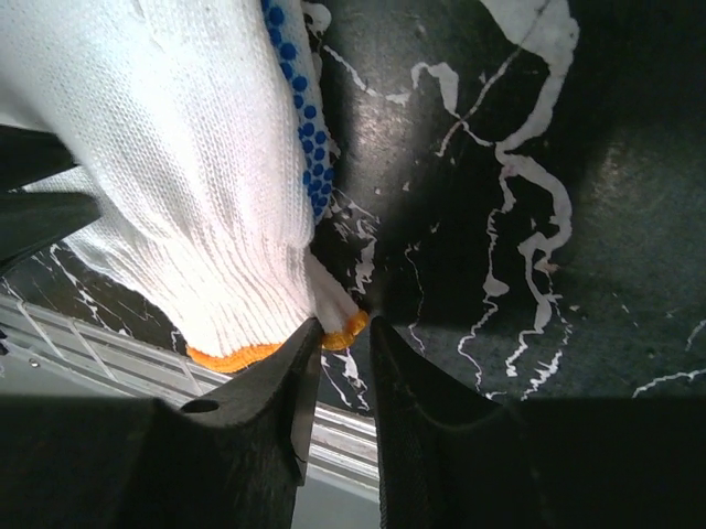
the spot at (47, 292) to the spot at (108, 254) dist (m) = 0.149
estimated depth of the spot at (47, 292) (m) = 0.257
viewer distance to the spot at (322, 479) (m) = 0.281
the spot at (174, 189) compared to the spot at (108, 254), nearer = spot at (174, 189)
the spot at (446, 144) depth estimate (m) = 0.102
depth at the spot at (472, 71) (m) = 0.089
